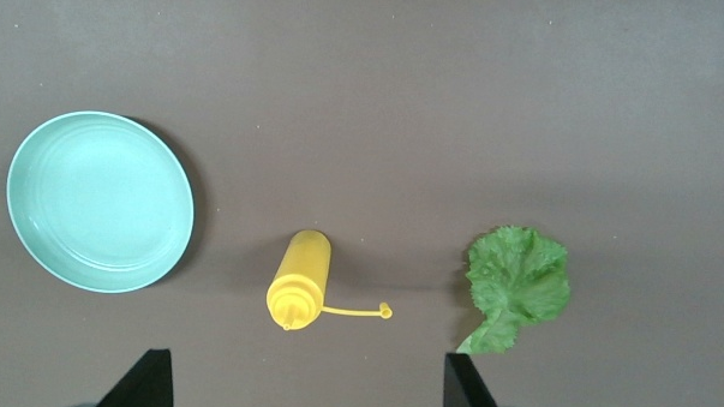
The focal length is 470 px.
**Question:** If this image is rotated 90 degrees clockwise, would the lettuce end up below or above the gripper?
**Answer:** below

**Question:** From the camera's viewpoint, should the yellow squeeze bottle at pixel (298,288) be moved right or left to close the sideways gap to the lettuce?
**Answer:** right

